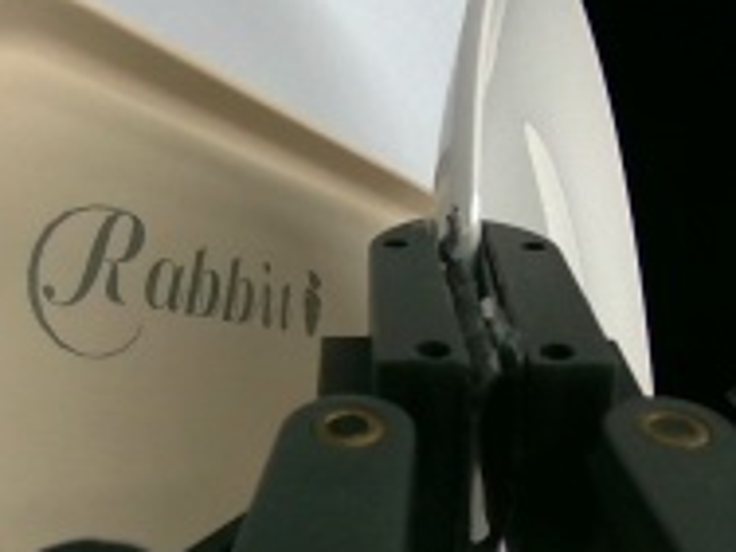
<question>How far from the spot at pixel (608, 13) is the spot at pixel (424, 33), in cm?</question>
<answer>89.3 cm</answer>
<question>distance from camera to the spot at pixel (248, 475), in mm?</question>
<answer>202 mm</answer>
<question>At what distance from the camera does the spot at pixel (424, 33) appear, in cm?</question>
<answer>40.8 cm</answer>
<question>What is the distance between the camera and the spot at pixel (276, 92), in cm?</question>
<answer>25.9 cm</answer>
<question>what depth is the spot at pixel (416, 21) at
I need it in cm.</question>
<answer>40.0 cm</answer>
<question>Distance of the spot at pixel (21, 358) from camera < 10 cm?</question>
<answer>No</answer>
